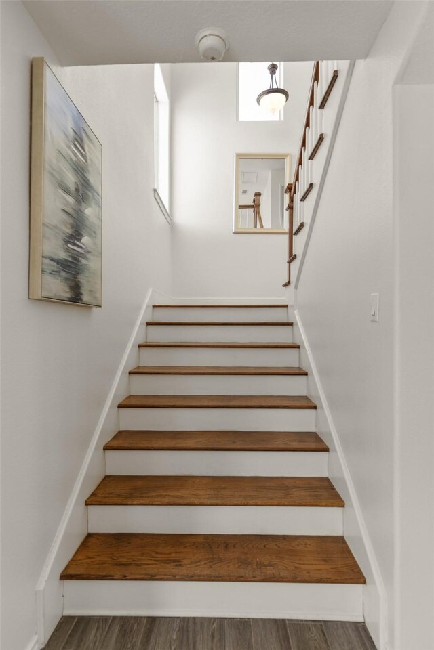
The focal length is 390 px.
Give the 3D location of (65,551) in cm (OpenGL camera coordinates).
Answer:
(-58, -86, -148)

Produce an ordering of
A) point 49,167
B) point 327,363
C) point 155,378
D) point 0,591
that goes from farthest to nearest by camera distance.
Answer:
point 155,378 > point 327,363 > point 49,167 > point 0,591

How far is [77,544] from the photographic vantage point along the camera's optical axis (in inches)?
62.8

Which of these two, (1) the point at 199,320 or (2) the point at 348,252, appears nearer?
(2) the point at 348,252

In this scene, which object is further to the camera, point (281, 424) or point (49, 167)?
point (281, 424)

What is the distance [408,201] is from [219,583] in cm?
148

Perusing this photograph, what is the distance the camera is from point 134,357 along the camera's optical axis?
2604mm

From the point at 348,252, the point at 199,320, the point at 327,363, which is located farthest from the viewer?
the point at 199,320

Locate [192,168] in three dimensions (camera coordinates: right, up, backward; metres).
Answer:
(-0.28, 1.81, -4.51)

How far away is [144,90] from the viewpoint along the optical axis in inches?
121

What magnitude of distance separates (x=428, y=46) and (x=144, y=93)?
8.35 feet

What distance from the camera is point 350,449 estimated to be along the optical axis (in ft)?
5.34

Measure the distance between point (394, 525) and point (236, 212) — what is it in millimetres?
3828

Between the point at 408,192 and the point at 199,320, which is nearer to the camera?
the point at 408,192

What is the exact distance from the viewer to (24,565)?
1.22 metres

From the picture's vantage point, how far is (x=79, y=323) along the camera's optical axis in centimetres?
171

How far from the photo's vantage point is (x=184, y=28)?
1.28 meters

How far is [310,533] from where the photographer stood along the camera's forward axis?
5.48 feet

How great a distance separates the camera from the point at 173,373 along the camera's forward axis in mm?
2373

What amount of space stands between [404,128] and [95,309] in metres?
1.48

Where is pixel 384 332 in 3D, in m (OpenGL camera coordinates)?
(0.55, -0.03, -1.28)

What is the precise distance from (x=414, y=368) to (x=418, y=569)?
62cm

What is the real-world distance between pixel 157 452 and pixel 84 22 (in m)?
1.74
